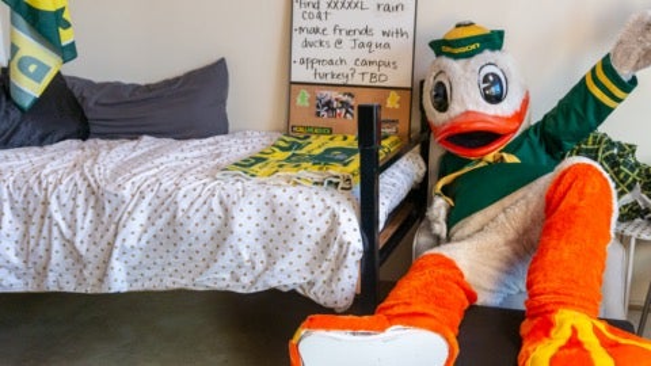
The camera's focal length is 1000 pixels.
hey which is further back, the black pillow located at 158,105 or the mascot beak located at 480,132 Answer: black pillow
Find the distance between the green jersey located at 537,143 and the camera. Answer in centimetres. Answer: 382.0
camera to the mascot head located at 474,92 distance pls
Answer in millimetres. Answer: 3645
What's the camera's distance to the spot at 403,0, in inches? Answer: 162.5
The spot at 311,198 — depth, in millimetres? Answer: 3387
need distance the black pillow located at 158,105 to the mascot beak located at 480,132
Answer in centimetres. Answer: 147.3
